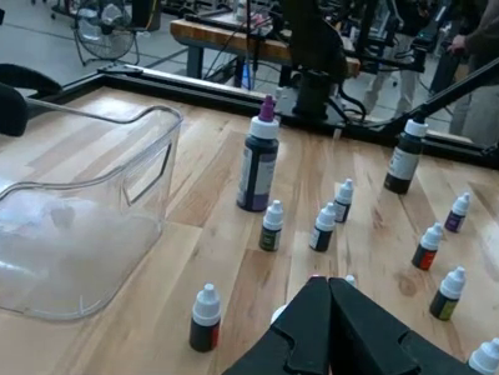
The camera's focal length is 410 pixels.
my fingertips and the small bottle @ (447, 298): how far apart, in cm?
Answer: The gap is 25.2 cm.
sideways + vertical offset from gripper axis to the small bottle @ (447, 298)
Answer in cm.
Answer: It's 11.3 cm to the right and 11.1 cm down.
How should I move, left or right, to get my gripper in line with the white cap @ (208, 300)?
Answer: Left, no doubt.
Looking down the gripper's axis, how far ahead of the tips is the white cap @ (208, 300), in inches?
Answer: Estimated 4.8 in.
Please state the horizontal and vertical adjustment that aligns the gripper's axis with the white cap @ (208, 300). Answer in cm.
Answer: The in-plane displacement from the gripper axis to the white cap @ (208, 300) amounts to 6.5 cm to the left and 7.1 cm down.
